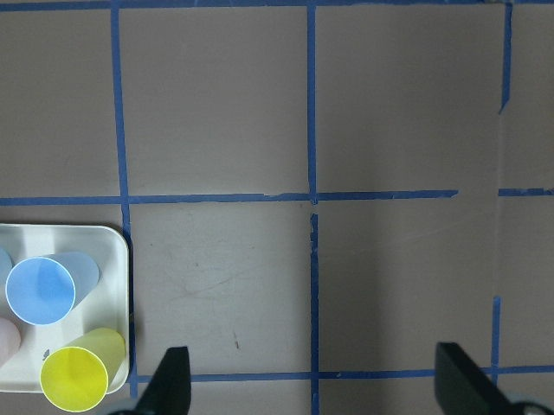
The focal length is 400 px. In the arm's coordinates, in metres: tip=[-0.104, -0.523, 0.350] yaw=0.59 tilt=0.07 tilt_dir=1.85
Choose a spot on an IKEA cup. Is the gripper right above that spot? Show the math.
IKEA cup: pixel (47, 285)
Where the gripper would land: (286, 240)
Offset right in the image ~ -0.288 m
Offset up in the image ~ -0.044 m
Image right, in the arm's axes = (cos(yaw), sin(yaw)) = (cos(0.59), sin(0.59)) = (0.831, 0.556)
Image up, in the arm's axes = (-sin(yaw), cos(yaw)) = (-0.556, 0.831)
Move = offset right * image right + offset up * image up = -0.288 * (0.831, 0.556) + (-0.044) * (-0.556, 0.831) = (-0.215, -0.197) m
New position = tip + move = (-0.104, -0.523) + (-0.215, -0.197) = (-0.319, -0.720) m
Distance to move = sqrt((-0.215)**2 + (-0.197)**2) = 0.292 m
Lined up (within 0.02 m)? 0.292 >= 0.02, so no
